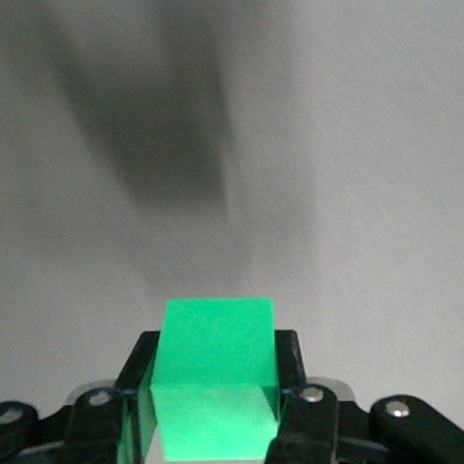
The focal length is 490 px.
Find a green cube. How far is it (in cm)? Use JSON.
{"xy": [214, 384], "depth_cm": 13.4}
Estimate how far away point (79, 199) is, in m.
0.19
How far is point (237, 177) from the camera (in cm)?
18.3
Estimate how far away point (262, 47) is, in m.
0.16
